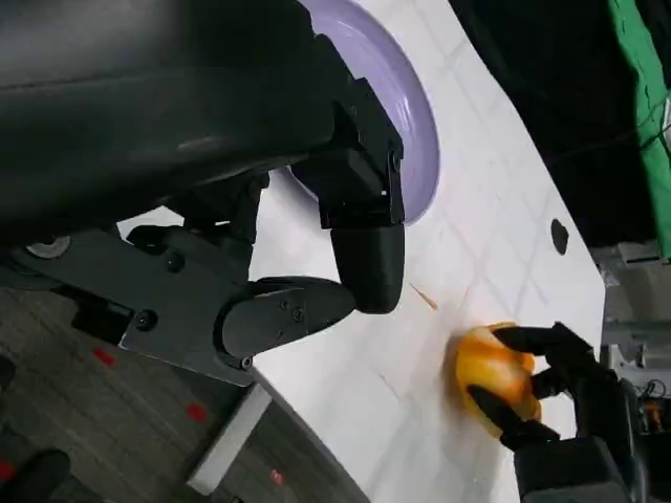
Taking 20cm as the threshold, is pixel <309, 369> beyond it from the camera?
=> yes
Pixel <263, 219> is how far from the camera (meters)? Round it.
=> 0.28m
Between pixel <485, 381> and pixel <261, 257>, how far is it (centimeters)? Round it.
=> 22cm
